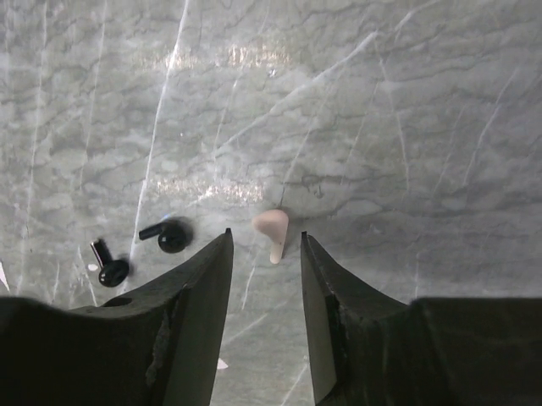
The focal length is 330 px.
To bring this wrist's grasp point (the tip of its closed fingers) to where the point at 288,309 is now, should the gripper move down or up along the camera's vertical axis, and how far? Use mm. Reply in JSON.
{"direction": "down", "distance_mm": 43}

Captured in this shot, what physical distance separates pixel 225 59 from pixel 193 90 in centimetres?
2.3

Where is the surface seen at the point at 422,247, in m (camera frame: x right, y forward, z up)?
(0.070, 0.159, -0.022)

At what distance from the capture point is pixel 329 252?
17.2 centimetres

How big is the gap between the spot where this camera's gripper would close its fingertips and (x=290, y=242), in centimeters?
3.0

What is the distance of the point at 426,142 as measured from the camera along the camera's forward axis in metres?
0.14

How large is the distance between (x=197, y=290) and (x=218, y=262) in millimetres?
30

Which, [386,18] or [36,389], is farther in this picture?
[386,18]

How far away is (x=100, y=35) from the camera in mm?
166

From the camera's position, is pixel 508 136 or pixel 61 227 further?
pixel 61 227

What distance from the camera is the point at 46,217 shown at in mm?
216

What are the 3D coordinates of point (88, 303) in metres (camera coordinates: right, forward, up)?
(-0.132, 0.232, -0.072)

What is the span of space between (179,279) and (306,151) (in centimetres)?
9.0

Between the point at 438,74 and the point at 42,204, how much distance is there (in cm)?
23.7

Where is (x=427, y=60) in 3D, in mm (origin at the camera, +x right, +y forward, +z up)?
(61, 134, 57)

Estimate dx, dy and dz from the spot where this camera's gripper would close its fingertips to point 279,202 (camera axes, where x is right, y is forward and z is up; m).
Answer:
(0.006, 0.022, 0.018)

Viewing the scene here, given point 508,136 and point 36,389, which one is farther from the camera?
point 508,136

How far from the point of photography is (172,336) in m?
0.07

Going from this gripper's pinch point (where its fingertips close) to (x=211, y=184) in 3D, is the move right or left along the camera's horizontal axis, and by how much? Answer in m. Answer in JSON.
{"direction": "left", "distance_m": 0.030}

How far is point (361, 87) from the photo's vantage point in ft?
0.47

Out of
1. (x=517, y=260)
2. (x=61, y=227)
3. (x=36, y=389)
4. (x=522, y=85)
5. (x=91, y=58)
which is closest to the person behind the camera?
(x=36, y=389)

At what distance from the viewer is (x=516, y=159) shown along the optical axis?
137mm

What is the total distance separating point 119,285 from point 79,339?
0.641 ft

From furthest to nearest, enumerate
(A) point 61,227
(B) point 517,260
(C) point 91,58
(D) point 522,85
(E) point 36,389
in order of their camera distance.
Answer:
(A) point 61,227 → (C) point 91,58 → (B) point 517,260 → (D) point 522,85 → (E) point 36,389

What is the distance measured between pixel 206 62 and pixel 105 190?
99 millimetres

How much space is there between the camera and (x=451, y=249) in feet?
0.51

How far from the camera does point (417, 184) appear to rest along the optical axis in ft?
0.49
